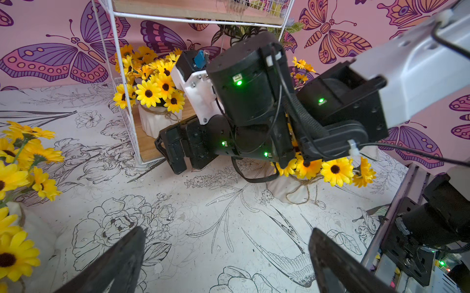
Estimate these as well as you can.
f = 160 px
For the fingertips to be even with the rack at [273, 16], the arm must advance 31.2 cm.
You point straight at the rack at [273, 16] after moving 8.7 cm right and 14.8 cm up.
